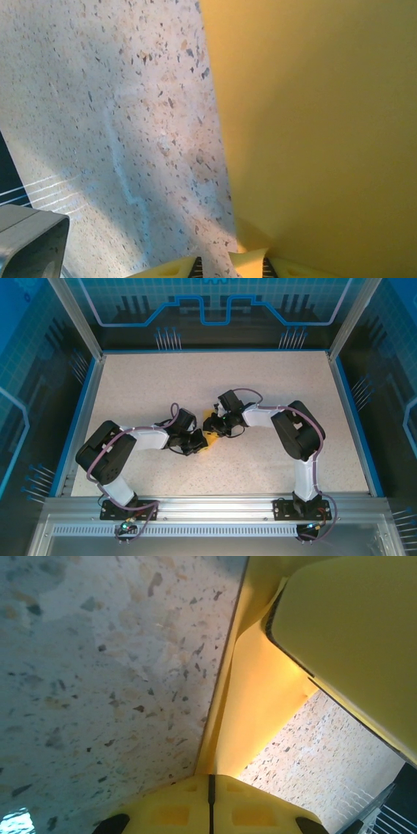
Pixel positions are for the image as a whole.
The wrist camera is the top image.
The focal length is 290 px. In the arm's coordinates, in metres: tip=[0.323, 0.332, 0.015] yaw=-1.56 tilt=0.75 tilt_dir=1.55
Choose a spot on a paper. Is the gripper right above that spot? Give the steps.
Paper: at (339, 117)
Where the gripper would land: (243, 263)
Error right in the picture ≈ 0.024 m
Error up in the picture ≈ 0.054 m
Picture right, in the arm's axes = (cos(yaw), sin(yaw)) = (cos(-1.56), sin(-1.56)) = (0.011, -1.000)
Picture up, in the arm's axes = (-sin(yaw), cos(yaw)) = (1.000, 0.011)
Move = error right * picture right + error up * picture up = 0.024 * (0.011, -1.000) + 0.054 * (1.000, 0.011) = (0.054, -0.023) m
New position = tip + move = (0.323, 0.332) + (0.054, -0.023) = (0.377, 0.309) m
Length of the move = sqrt(0.054^2 + (-0.023)^2) = 0.059 m
Lined up (within 0.02 m)? 0.059 >= 0.02, so no
